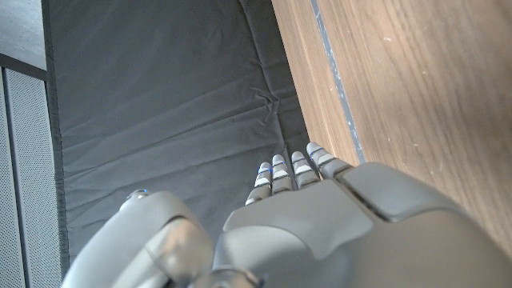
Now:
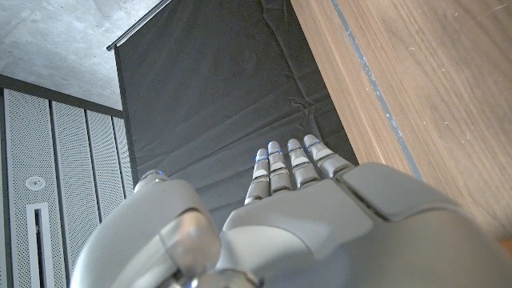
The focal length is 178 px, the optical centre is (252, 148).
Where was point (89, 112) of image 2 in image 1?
[9, 72]
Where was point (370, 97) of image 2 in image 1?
[333, 99]
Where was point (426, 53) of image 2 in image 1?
[404, 46]
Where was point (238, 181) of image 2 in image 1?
[188, 176]
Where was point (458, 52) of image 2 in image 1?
[452, 46]
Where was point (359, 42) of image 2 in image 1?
[328, 29]
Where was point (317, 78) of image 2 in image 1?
[285, 70]
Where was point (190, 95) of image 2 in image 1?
[138, 68]
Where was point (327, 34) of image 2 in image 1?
[297, 18]
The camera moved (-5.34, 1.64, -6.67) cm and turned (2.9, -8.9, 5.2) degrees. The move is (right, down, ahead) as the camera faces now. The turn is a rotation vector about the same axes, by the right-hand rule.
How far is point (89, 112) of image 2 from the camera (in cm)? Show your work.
Match in image 1: (9, 72)
Lens distortion: small, but non-square pixels can throw off triangulation
Depth by eye: about 142.5 cm
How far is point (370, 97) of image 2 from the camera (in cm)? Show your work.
Match in image 1: (333, 99)
Lens distortion: small
With the camera's turn undone = (333, 99) rotated by (-2.9, 8.9, -5.2) degrees = (363, 96)
Disparity in x = 363 - 370 = -7 px, too small to triangulate
Depth by eye: about 32.8 cm
